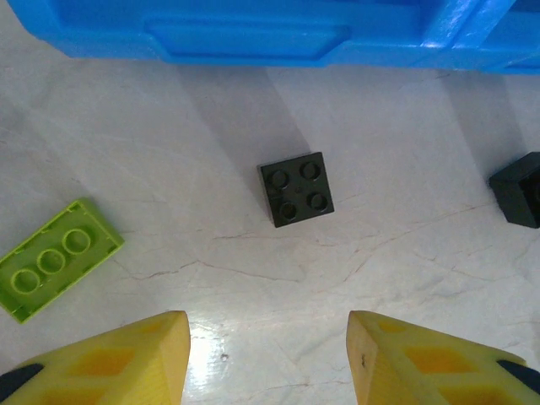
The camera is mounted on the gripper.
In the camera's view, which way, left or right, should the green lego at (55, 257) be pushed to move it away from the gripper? Left
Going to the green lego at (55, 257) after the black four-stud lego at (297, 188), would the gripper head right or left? Left
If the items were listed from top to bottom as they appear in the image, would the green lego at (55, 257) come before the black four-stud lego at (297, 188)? No
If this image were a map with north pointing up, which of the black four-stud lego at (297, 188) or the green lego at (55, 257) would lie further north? The black four-stud lego
